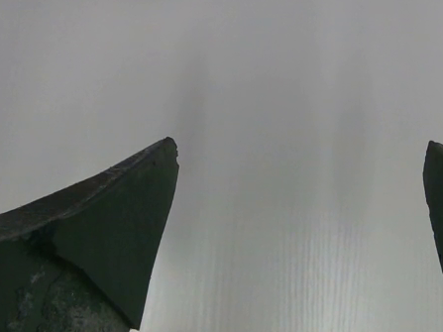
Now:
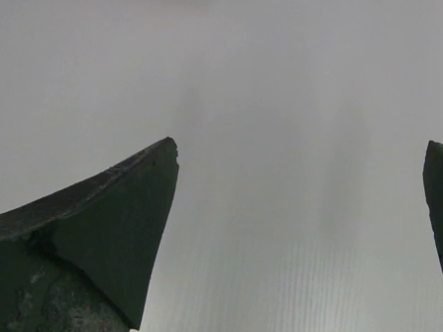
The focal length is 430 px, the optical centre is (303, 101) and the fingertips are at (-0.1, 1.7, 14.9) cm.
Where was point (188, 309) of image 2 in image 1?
[194, 300]
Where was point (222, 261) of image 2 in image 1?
[225, 251]
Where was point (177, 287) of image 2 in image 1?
[182, 276]
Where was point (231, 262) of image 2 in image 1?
[234, 252]
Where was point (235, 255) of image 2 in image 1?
[238, 245]
